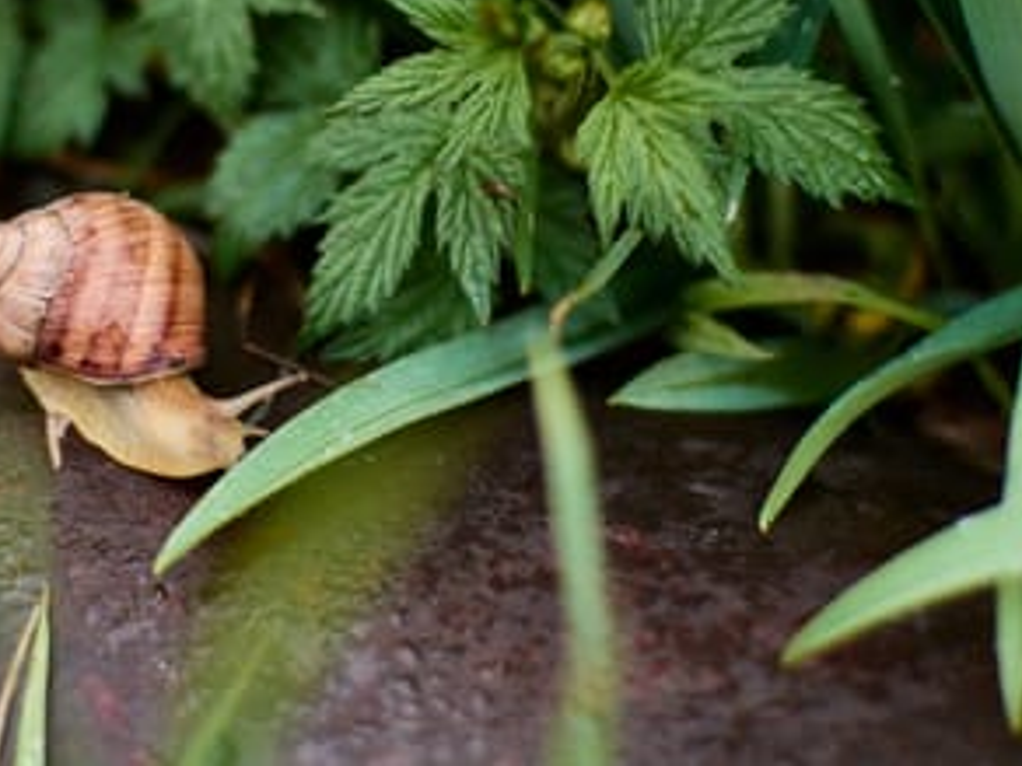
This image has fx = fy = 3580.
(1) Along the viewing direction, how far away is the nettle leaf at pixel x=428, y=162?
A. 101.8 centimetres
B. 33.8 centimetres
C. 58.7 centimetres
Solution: C
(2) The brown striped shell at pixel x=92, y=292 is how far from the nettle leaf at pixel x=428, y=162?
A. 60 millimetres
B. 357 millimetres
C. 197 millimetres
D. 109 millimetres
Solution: A
